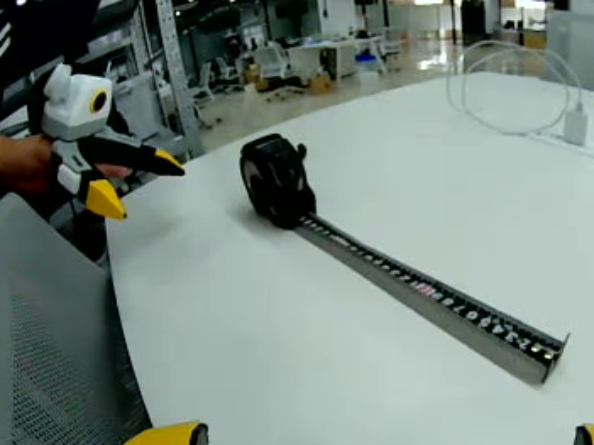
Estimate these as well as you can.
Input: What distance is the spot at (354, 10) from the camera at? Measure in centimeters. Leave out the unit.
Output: 521.3
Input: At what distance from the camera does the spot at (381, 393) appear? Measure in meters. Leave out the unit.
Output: 0.180
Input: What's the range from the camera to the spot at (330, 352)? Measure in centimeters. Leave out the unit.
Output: 21.5
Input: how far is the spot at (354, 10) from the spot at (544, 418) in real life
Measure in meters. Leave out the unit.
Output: 6.287
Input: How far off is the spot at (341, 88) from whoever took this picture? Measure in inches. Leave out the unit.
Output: 165.3
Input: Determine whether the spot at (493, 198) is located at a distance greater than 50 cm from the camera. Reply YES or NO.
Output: NO
